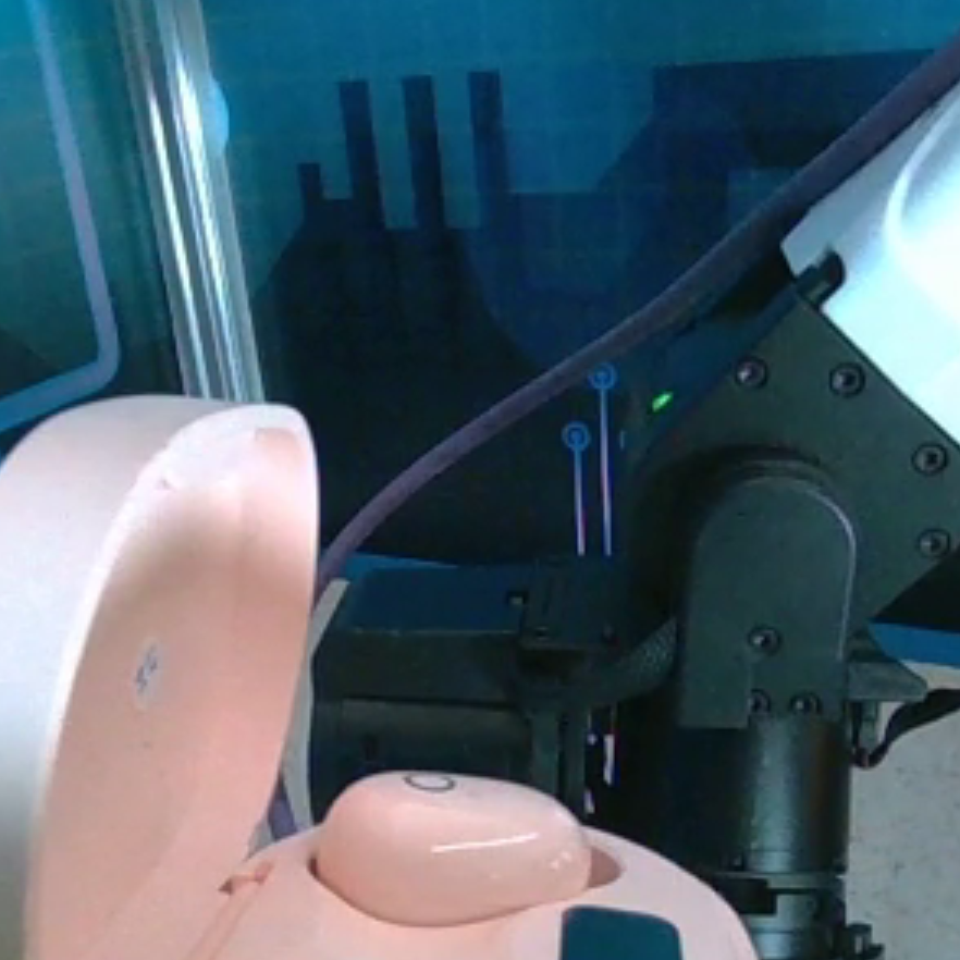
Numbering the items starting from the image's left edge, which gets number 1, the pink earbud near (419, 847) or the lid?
The lid.

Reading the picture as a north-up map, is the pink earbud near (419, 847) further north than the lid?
No.

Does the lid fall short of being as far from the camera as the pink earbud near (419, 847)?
Yes.

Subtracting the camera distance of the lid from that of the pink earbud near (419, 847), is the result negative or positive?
Positive.

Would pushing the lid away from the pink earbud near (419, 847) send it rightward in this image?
No.

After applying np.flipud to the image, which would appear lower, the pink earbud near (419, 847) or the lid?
The lid.

